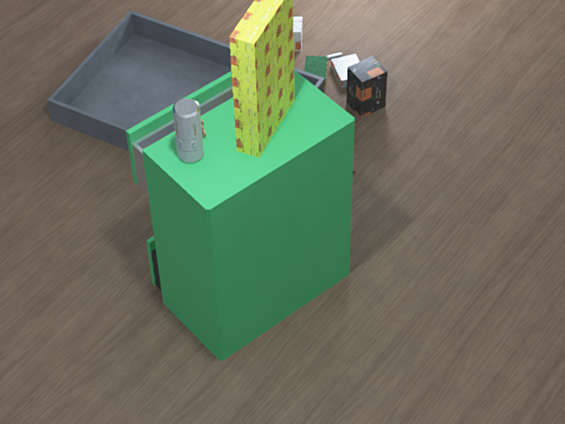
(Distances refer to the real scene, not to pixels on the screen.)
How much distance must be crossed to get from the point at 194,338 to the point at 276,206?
44.5 centimetres

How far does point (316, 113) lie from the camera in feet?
8.886

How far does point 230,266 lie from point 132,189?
2.101ft

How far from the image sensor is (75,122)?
11.099ft

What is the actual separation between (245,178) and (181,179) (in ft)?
0.419

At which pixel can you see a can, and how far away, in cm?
(188, 130), 254.7 cm

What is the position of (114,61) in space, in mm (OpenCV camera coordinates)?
(-460, -411, 3577)

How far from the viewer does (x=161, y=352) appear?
293.8cm

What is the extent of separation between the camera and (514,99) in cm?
345.8

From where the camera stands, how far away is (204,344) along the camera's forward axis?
2950 millimetres

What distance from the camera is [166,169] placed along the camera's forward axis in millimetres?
2610

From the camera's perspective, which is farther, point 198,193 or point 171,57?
point 171,57

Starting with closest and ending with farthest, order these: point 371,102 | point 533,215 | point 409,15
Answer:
point 533,215 → point 371,102 → point 409,15

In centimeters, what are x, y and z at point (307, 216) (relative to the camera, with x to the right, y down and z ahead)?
(5.4, 1.0, 279.7)

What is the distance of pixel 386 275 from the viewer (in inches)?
121.05

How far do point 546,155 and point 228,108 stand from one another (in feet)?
3.241

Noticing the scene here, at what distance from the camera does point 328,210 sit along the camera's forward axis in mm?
2841

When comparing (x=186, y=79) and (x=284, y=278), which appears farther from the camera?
(x=186, y=79)
